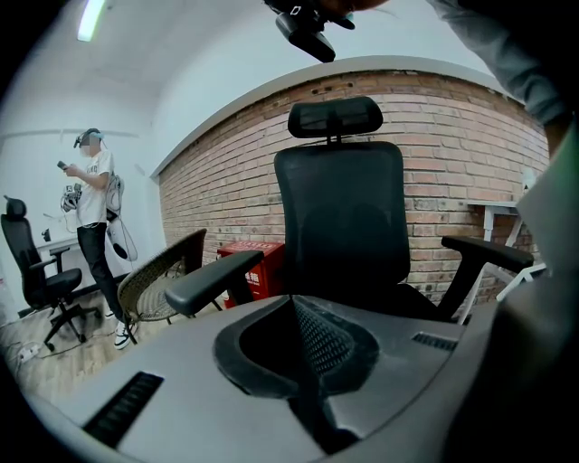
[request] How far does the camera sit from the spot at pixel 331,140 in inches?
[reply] Around 21.3 in.
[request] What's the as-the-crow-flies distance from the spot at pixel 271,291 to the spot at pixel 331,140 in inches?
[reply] Around 31.4 in.
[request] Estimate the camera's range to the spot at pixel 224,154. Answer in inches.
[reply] Around 38.5 in.
